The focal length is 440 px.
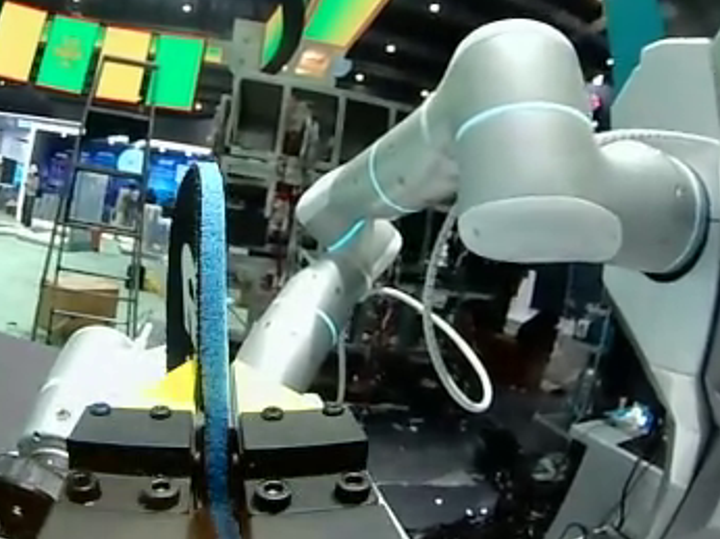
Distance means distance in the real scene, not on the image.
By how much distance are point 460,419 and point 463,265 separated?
3.431 ft

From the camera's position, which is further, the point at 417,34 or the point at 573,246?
the point at 417,34

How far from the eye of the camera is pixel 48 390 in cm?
34.1

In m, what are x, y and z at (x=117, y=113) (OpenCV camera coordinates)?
(-1.262, -0.821, 1.971)

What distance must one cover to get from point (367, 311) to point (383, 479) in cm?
96.9

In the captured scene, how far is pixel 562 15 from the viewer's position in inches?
208.81

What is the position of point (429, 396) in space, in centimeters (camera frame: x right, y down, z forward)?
(53.5, 90.8, 307.4)

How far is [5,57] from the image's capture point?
4.466 metres

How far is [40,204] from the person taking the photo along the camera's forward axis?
506.1 cm

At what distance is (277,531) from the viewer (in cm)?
6.9

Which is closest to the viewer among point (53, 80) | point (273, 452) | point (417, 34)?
point (273, 452)

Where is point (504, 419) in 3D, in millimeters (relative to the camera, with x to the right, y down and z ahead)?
(937, 928, 2532)

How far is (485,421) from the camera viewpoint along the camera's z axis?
2.542 metres

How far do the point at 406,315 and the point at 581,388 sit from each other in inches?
48.50

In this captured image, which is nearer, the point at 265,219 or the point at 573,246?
the point at 573,246

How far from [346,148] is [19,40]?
6.132 m

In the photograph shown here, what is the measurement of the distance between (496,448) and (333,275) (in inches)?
83.37

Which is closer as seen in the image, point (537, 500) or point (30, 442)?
point (30, 442)

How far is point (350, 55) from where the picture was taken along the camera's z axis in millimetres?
6459

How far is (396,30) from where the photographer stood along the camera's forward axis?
6233 mm

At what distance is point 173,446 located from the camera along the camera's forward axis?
0.254 feet

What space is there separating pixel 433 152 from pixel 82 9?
735.0 cm

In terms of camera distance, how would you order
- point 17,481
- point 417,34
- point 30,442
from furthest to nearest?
1. point 417,34
2. point 30,442
3. point 17,481
